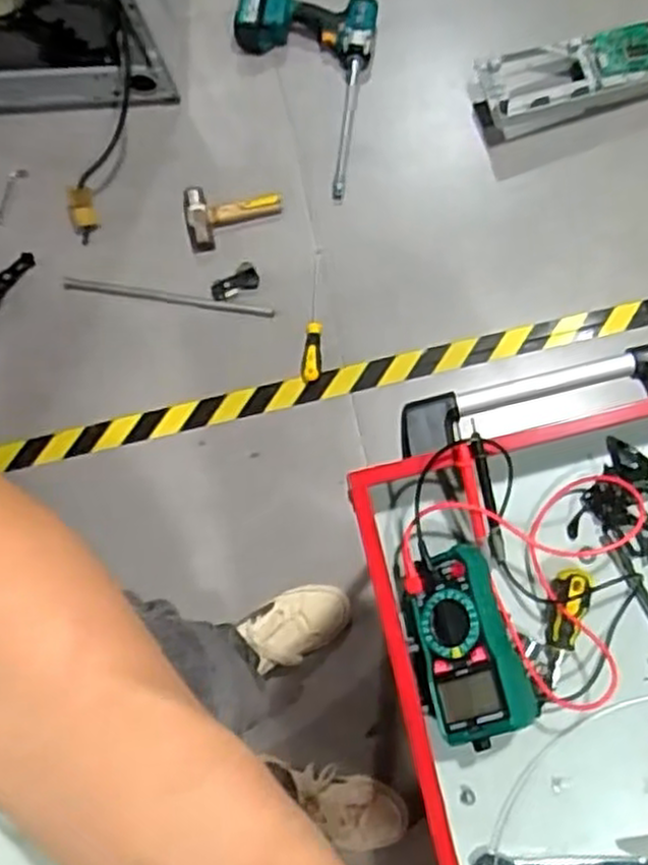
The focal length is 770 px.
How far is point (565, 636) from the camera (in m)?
0.598
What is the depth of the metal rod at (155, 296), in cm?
140.6
